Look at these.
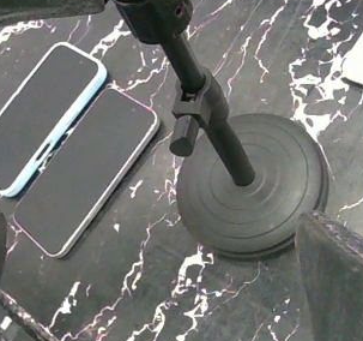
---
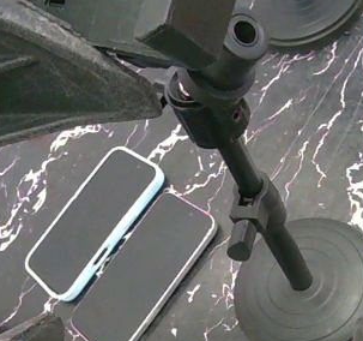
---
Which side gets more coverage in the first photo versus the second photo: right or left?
right

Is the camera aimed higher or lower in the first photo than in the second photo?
lower

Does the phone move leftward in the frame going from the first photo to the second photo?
no

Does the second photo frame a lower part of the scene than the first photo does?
no

